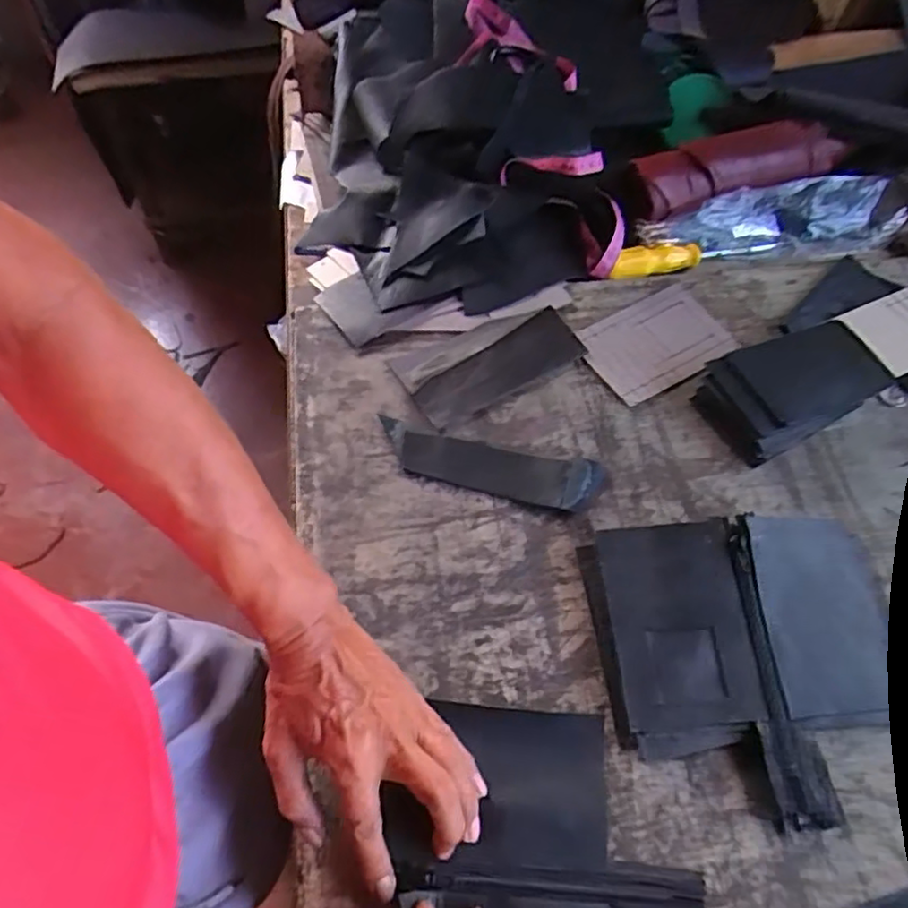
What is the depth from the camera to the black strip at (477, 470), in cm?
51.2
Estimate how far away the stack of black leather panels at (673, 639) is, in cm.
44.1
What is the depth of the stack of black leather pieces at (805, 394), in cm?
55.1
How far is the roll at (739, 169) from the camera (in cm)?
70.9
